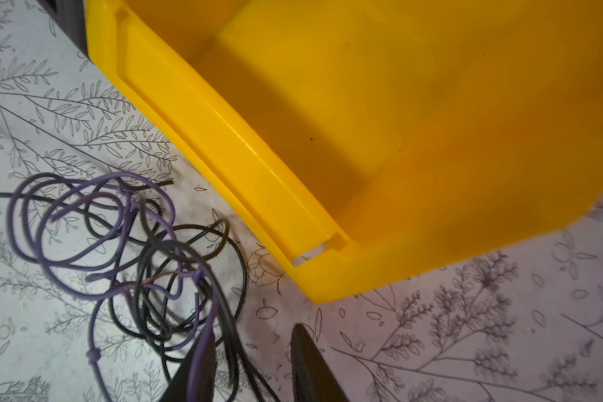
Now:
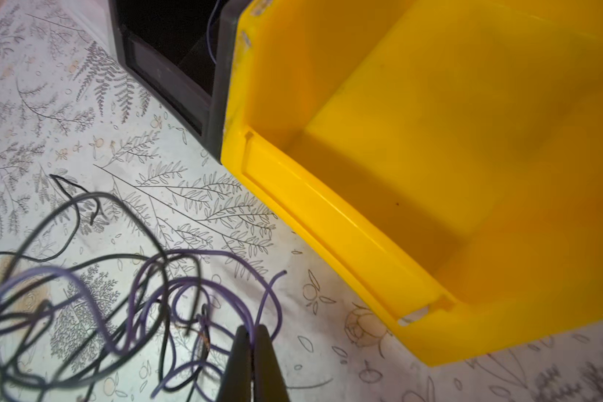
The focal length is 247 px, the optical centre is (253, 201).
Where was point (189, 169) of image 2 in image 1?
[60, 74]
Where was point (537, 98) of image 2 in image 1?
[453, 37]
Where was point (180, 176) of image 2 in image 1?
[48, 83]
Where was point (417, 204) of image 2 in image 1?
[330, 140]
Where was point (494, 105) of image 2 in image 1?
[416, 38]
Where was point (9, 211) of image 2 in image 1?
out of view
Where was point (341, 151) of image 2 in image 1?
[258, 71]
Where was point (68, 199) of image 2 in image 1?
out of view
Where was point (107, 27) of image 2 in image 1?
out of view
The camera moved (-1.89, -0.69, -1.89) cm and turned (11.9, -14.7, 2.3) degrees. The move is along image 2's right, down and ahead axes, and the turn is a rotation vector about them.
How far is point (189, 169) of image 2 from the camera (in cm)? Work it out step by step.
Same point in image 1: (60, 74)
Lens distortion: small, but non-square pixels can throw off triangulation
Depth by eye ≈ 17.8 cm
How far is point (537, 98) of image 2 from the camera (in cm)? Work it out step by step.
Same point in image 1: (453, 37)
Lens distortion: small, but non-square pixels can throw off triangulation
Depth by eye ≈ 12.3 cm
